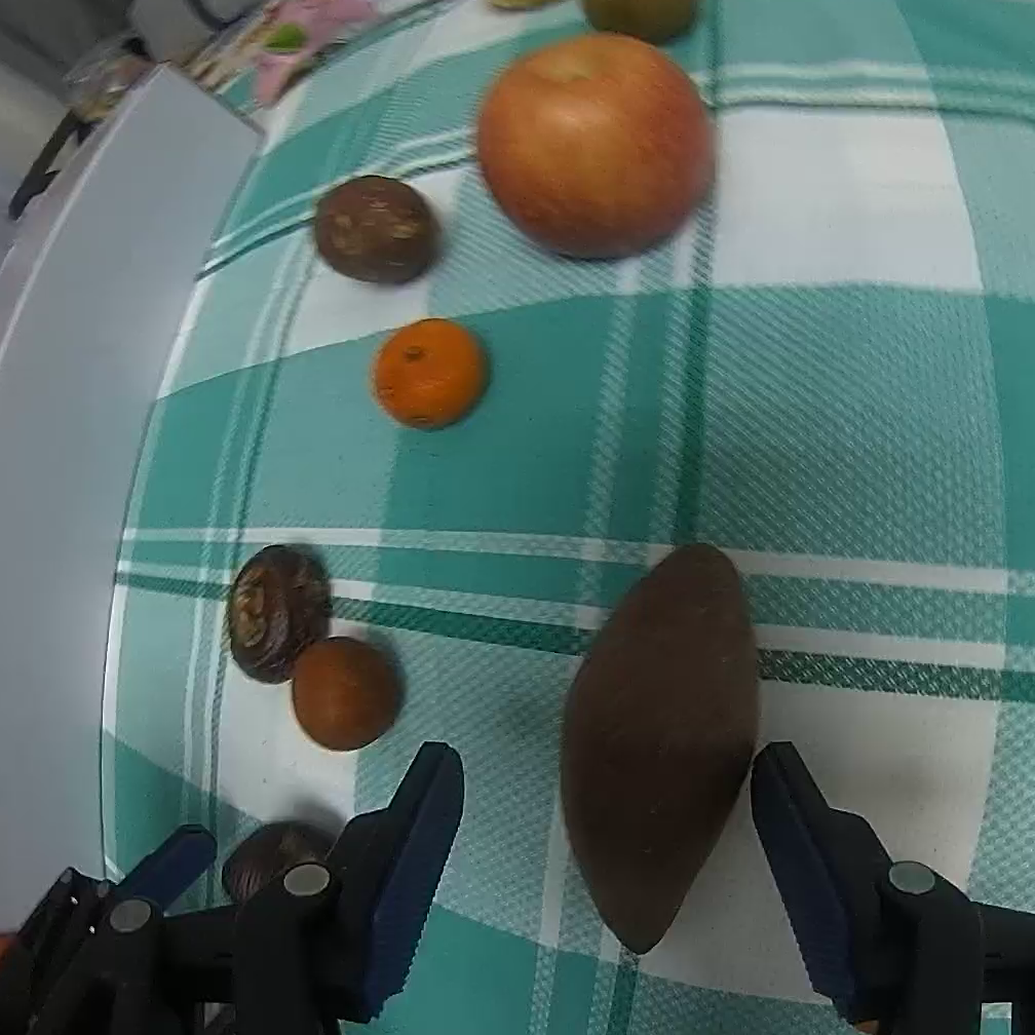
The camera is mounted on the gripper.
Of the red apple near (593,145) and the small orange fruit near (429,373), the red apple is taller.
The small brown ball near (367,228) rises 4 centimetres from the table.
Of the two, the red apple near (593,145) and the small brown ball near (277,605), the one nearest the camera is the red apple.
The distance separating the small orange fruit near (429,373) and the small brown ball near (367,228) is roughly 6 centimetres.
